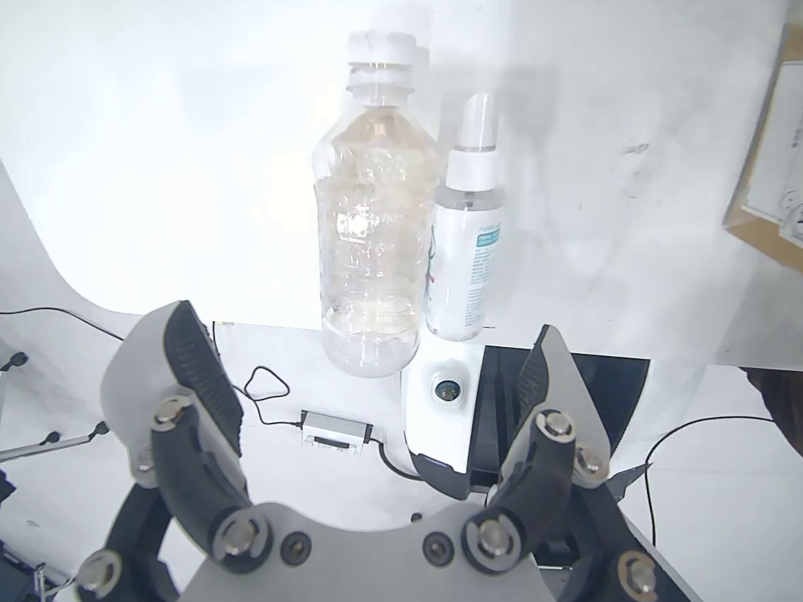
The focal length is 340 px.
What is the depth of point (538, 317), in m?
0.248
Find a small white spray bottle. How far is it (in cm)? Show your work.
Position in the image: (469, 199)
Edges: (452, 340), (482, 92)
Size in the image = √((482 - 452)² + (340 - 92)²) = 250 px
Real size ≈ 14.0 cm
Distance from the camera = focal length × real size / size in the image = 340 × 14.0 / 250 = 19.0 cm
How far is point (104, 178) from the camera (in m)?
0.230
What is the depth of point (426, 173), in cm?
17.1
